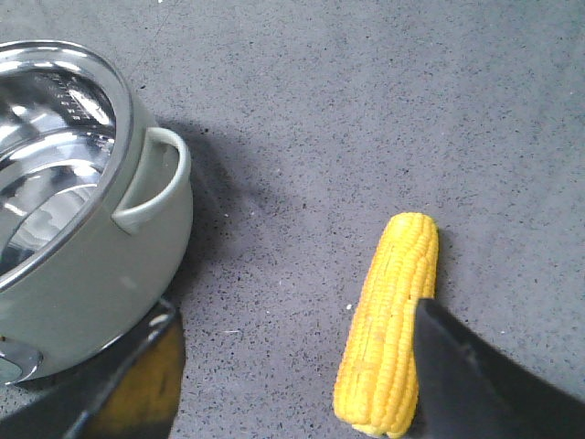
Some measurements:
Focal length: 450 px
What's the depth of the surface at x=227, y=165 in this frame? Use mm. It's 446 mm away.
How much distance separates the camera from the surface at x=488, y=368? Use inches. Depth: 3.2 in.
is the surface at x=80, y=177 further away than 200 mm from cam yes
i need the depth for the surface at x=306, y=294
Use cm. The surface at x=306, y=294 sits about 36.0 cm away.
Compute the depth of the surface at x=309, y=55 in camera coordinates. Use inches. 20.4 in from the camera.
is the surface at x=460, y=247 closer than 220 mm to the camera no
